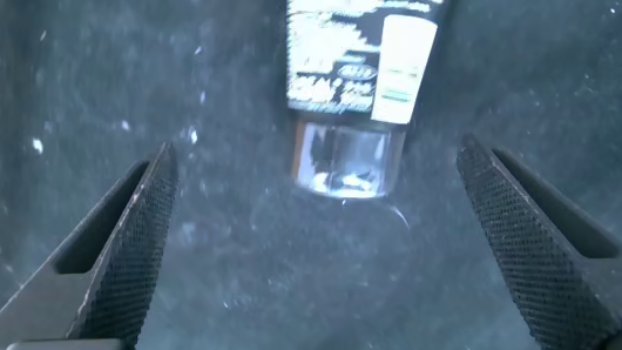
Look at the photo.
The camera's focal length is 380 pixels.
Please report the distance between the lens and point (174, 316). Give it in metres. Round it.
0.24 m.
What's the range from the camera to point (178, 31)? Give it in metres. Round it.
0.16 m.
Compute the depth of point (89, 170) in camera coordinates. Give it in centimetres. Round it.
20 cm.
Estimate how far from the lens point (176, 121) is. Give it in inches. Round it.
7 in.
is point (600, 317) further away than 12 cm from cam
Nope.
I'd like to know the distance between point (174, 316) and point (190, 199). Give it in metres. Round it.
0.09 m.
